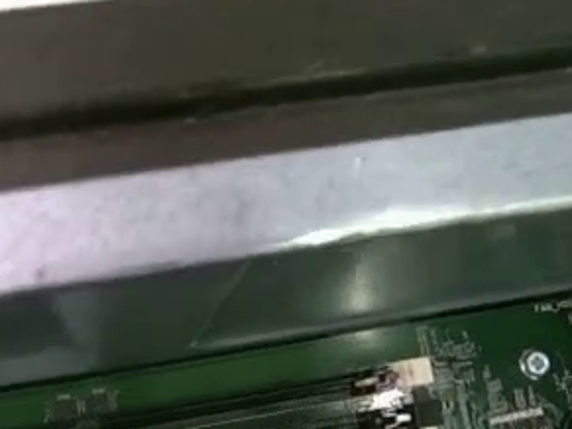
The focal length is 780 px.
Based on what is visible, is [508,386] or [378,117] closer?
[378,117]

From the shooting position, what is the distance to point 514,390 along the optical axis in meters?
0.21

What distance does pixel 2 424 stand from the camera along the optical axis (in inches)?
7.08

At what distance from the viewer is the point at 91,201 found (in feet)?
0.16

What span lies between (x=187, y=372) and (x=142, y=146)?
0.15 m

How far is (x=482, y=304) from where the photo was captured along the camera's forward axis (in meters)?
0.21

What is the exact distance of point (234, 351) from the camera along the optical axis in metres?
0.19

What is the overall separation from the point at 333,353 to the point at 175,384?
0.04m

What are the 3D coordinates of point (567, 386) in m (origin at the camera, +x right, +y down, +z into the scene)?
(0.075, 0.046, 0.216)

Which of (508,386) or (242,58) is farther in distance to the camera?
(508,386)

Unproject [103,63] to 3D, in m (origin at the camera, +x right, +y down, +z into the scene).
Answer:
(-0.012, -0.010, 0.050)

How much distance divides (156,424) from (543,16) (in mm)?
153

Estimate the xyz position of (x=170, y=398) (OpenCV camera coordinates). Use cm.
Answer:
(-2.9, 4.6, 19.0)

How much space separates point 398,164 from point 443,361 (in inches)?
6.50

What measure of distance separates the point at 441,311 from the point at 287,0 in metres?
0.16

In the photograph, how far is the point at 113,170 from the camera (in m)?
0.05

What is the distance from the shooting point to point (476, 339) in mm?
214

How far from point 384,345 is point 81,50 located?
0.543 ft

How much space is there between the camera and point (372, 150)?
0.05 metres

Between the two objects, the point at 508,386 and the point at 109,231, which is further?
the point at 508,386

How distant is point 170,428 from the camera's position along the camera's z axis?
187 millimetres
